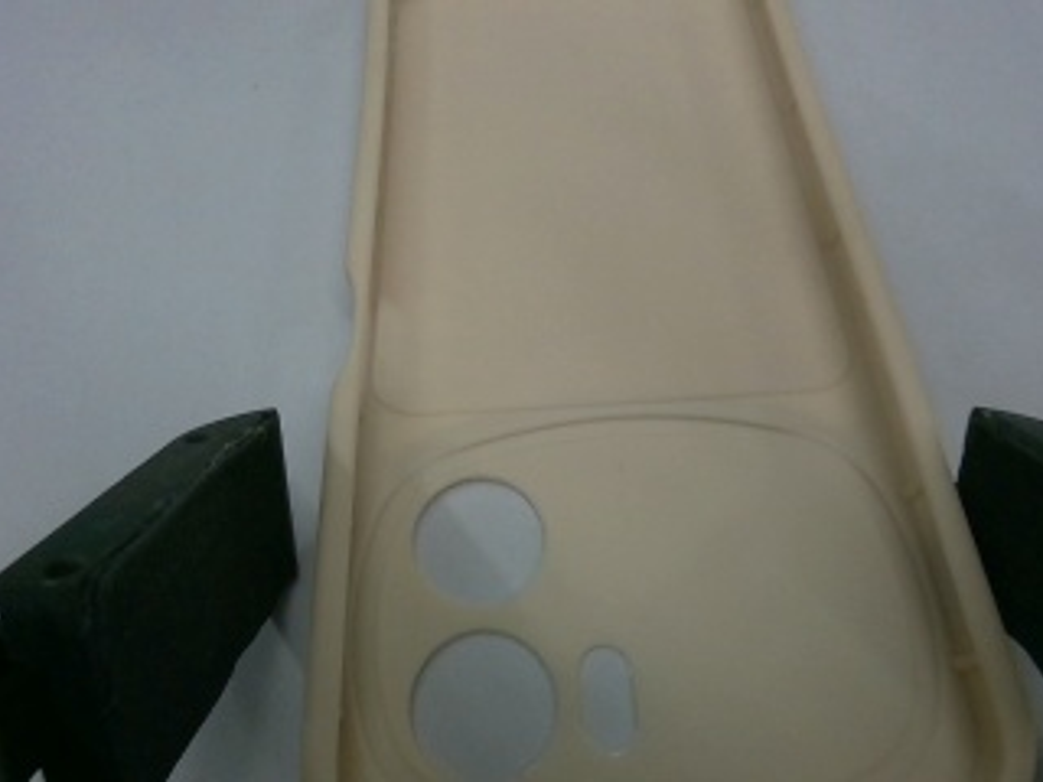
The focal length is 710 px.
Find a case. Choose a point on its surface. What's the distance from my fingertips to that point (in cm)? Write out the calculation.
Where the fingertips would meet: pixel (608, 431), depth ≈ 11.2 cm
Case: pixel (627, 490), depth ≈ 9.0 cm
Ahead = object depth − fingertip depth = 9.0 − 11.2 = -2.2 cm
Right of the fingertips ≈ 0.1 cm
Down from the fingertips ≈ 0.6 cm
Distance = √(ahead² + right² + down²) = √((-2.2)² + 0.1² + 0.6²) = 2.3 cm
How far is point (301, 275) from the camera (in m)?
0.12
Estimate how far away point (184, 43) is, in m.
0.15
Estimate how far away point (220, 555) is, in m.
0.07
